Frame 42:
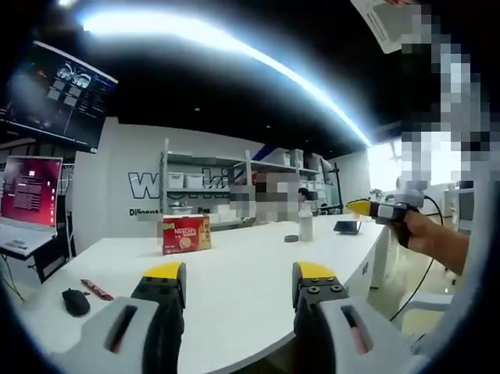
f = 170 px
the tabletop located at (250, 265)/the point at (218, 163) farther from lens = The point at (218, 163)
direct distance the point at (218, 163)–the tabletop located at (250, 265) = 9.3 ft
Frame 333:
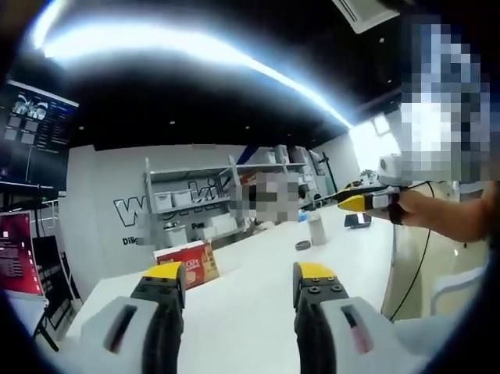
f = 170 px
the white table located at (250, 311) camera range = 1.2 ft
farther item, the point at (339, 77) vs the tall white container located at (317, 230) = The point at (339, 77)
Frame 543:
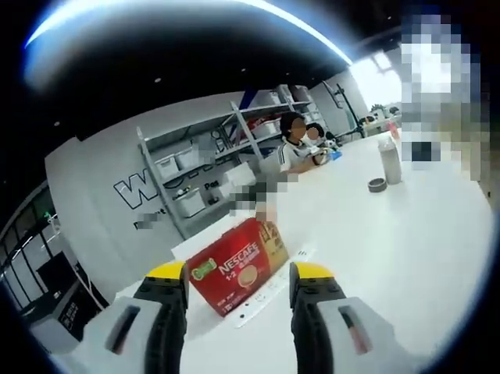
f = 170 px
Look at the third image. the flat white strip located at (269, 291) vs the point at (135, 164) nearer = The flat white strip located at (269, 291)
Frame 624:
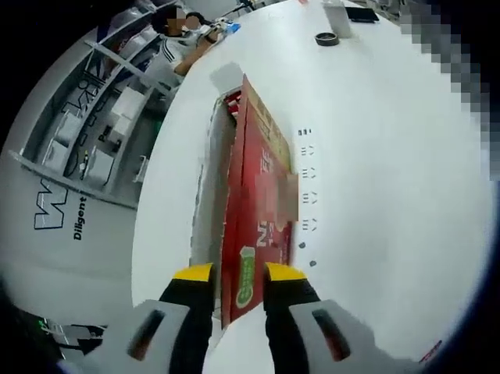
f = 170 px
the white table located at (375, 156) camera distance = 0.7 ft
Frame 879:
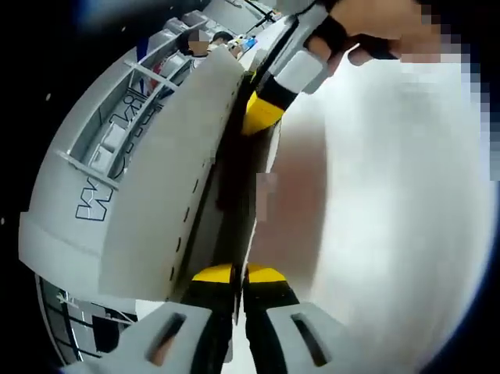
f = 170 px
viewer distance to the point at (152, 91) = 6.8 ft
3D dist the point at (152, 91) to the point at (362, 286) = 10.1 ft
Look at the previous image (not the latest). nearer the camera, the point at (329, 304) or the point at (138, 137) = The point at (329, 304)
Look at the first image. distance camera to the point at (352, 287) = 1.1 ft
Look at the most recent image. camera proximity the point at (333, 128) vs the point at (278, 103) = The point at (278, 103)
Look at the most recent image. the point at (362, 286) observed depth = 0.3 ft
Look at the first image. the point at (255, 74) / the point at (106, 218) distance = 10.7 ft
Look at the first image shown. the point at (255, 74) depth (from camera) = 6.6 ft
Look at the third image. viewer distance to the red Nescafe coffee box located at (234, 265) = 1.1 ft
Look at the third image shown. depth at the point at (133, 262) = 6.1 ft
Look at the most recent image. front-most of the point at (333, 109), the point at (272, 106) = The point at (272, 106)
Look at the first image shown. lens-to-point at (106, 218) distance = 6.5 ft
